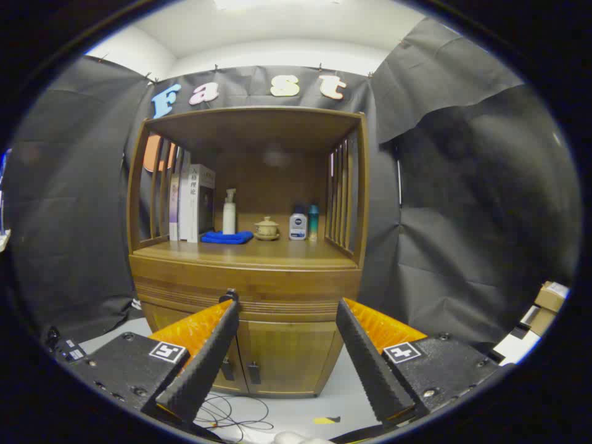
From the camera's viewpoint, is the folded blue cloth near (227, 239) closer in than the surface at (255, 218)? -> yes
How far back from the lens is the small lidded ceramic cup near (267, 229)? Answer in centimeters. Reply in plain English. -> Close to 65.3 cm.
Which is further off, the wooden cabinet near (245, 290) or the slim teal bottle near (313, 222)? Reply in plain English. -> It's the slim teal bottle.
Estimate depth: the white spray bottle near (229, 213). Answer in centimeters. Reply in plain English. -> 66.6 cm.
How much distance separates the camera from the surface at (182, 223)? Answer in centimeters. Reply in plain English. -> Around 55.0 cm.
